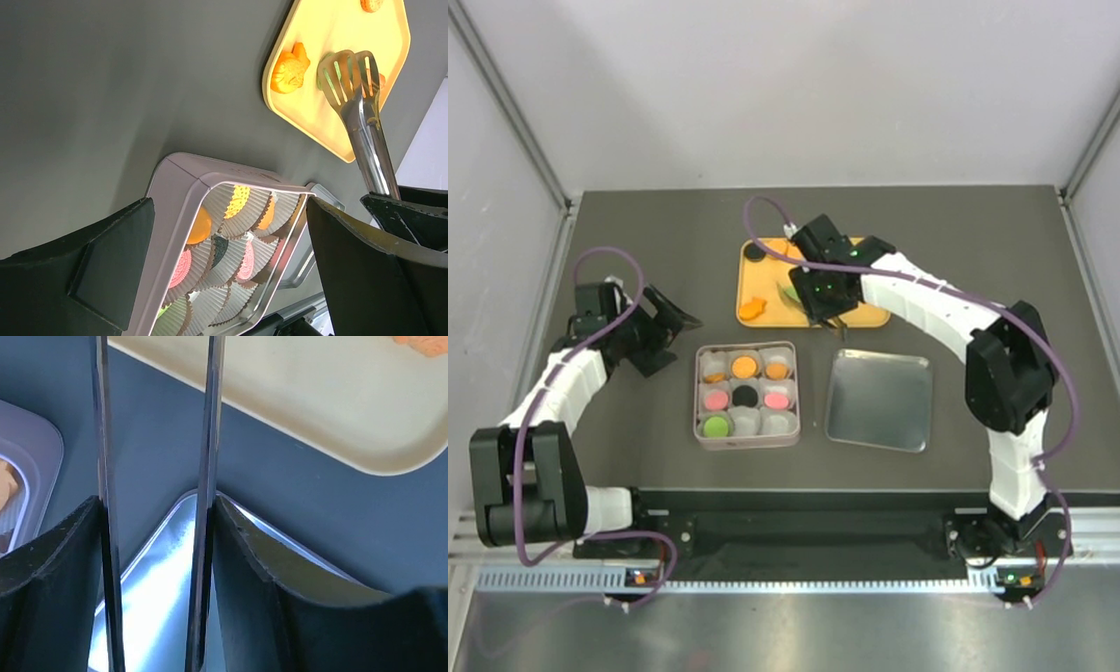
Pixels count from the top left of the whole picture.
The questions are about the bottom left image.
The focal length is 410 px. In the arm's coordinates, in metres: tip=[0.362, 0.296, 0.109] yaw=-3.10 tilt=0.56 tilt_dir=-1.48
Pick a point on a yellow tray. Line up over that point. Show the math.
Yellow tray: pixel (270, 372)
Going straight down, the gripper lands at: (163, 435)
Gap right in the image ≈ 0.058 m
Gap up in the image ≈ 0.038 m
Image right, in the arm's axes = (cos(yaw), sin(yaw)) = (cos(-3.10), sin(-3.10)) = (-0.999, -0.042)
Image up, in the arm's axes = (-sin(yaw), cos(yaw)) = (0.042, -0.999)
Move = gap right × image right + gap up × image up = 0.058 × (-0.999, -0.042) + 0.038 × (0.042, -0.999) = (-0.056, -0.040) m
Goal = tip + move = (0.362, 0.296) + (-0.056, -0.040) = (0.306, 0.256) m
Distance to move = √((-0.056)² + (-0.040)²) = 0.069 m
Lined up to begin with (within 0.02 m)? 0.069 ≥ 0.02, so no
